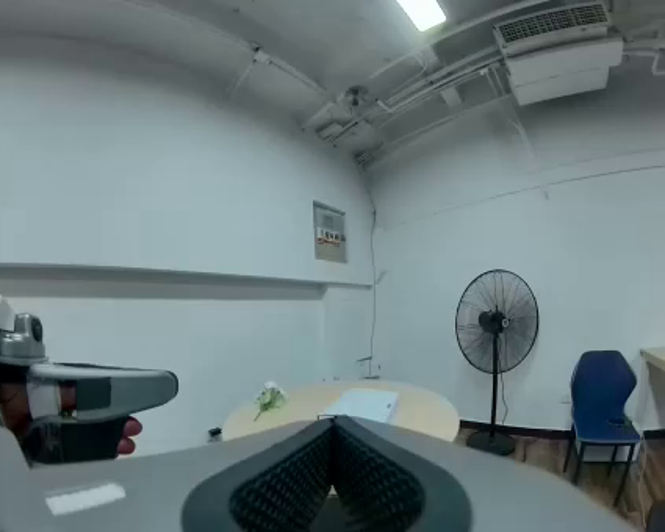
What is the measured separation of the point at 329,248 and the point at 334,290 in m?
0.392

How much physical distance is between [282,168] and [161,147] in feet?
3.040

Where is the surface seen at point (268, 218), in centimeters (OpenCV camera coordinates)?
(-47.4, -36.1, 174.7)

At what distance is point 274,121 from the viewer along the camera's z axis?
1.953 meters

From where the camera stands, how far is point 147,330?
1.145 m

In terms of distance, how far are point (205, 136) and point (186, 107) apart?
271 mm

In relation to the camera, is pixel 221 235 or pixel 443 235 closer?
pixel 221 235

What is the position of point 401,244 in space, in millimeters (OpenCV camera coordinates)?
(716, -231, 2442)

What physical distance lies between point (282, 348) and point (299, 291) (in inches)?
19.80

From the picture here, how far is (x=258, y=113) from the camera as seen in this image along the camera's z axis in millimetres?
1845

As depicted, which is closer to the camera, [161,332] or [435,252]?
[161,332]

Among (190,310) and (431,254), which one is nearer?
(190,310)

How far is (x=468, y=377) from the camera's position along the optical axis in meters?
1.771

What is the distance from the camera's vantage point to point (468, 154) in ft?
6.665

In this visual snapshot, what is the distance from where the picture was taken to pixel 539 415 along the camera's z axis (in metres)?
1.292

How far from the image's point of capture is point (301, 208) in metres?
2.002

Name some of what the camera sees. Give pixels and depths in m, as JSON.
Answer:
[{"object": "folder", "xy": [363, 404], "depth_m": 0.844}]

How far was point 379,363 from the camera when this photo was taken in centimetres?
233.2
